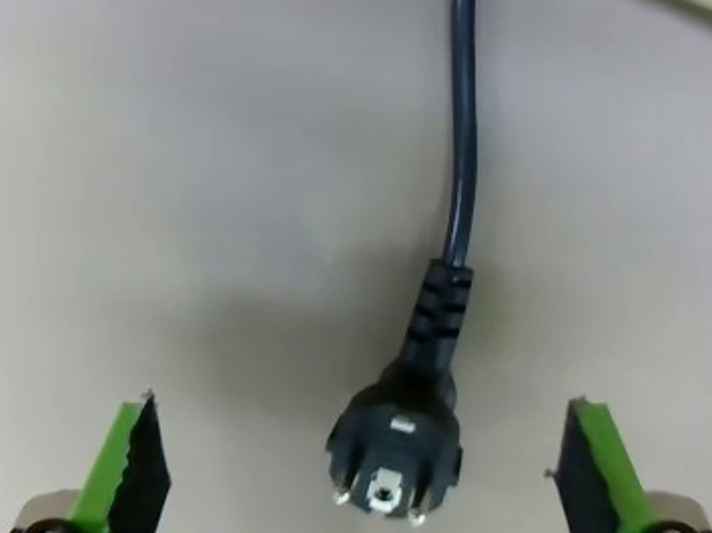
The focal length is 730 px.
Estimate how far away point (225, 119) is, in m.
0.206
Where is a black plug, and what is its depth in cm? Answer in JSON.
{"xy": [396, 439], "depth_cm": 17.8}
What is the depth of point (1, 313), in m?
0.226
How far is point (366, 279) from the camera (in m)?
0.209
